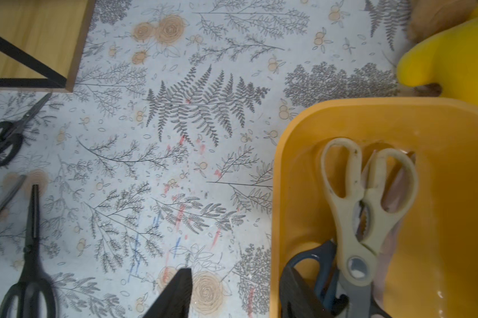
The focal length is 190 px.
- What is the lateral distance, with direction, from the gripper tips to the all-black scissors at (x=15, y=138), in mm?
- left by 306 millimetres
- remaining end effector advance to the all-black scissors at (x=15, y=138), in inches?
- 7.3 inches
